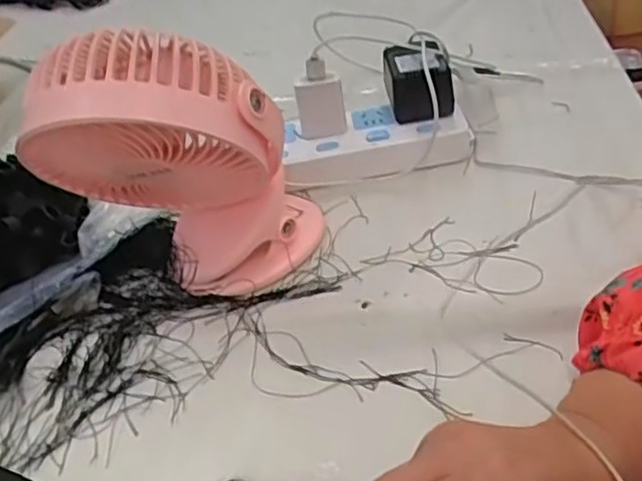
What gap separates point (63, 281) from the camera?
0.458 meters

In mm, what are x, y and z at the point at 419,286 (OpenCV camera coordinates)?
(65, 30, 439)

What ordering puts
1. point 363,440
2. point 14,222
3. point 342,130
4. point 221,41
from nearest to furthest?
point 363,440 < point 14,222 < point 342,130 < point 221,41

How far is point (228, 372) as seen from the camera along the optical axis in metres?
0.415

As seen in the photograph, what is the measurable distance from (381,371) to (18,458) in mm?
211

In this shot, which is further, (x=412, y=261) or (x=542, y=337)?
(x=412, y=261)

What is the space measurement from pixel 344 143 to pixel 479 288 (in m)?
0.180

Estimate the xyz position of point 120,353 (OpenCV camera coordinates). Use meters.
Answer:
(-0.124, 0.070, 0.431)

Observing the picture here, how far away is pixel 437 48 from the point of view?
53.2 cm

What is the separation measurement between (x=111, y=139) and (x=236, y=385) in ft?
0.520

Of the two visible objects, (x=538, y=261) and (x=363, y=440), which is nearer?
(x=363, y=440)

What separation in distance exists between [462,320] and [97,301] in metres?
0.248

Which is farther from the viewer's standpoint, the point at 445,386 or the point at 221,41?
the point at 221,41

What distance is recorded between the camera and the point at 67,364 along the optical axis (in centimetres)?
43.3

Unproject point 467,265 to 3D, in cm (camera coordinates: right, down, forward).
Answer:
(9.8, 1.7, 44.4)

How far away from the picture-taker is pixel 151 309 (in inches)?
17.99

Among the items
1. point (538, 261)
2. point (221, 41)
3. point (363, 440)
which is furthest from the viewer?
point (221, 41)

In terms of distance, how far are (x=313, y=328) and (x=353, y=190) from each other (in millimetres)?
147

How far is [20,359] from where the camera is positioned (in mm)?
434

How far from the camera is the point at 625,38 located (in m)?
1.639

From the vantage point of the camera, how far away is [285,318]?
1.404ft

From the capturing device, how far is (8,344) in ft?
1.424

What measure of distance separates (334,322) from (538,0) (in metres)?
0.494
